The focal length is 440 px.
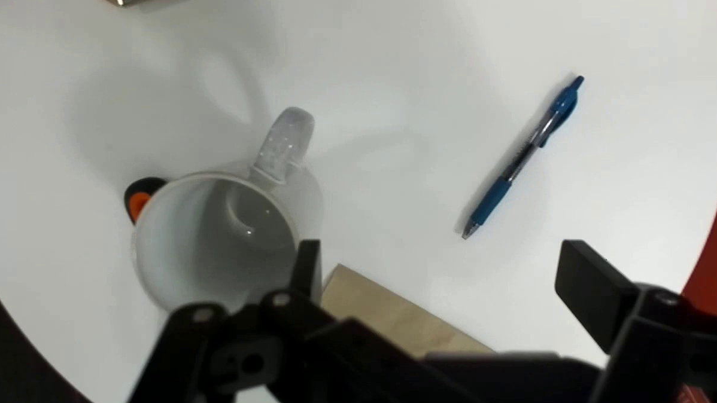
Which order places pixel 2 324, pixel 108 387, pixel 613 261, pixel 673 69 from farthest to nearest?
pixel 2 324
pixel 108 387
pixel 613 261
pixel 673 69

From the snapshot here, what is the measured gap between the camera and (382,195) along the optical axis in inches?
13.30

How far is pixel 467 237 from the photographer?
0.34 m

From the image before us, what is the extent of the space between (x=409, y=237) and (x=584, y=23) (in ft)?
0.64

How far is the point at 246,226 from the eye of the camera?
0.34 metres

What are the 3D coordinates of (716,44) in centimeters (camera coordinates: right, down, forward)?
(24.5, -10.8, 30.5)

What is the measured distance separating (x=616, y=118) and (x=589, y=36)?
0.202 ft

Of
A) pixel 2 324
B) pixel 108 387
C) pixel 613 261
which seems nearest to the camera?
pixel 613 261

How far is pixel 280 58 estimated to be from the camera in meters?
0.32

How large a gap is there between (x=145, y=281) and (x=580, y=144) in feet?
0.99

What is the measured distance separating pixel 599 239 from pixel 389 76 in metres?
0.20

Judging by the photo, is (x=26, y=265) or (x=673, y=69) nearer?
(x=673, y=69)

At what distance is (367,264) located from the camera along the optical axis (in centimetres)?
35.1

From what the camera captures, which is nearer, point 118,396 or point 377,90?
point 377,90

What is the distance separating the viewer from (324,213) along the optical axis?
0.34 metres

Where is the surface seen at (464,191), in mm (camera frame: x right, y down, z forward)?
(81, -8, 335)

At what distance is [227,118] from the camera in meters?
0.33

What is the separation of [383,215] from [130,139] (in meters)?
0.20

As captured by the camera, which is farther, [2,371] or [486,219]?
[2,371]

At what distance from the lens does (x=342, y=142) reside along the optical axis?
33.0cm

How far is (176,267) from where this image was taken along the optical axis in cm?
25.3

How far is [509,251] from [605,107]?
0.411 feet

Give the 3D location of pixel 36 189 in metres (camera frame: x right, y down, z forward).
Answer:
(-0.260, -0.010, 0.353)
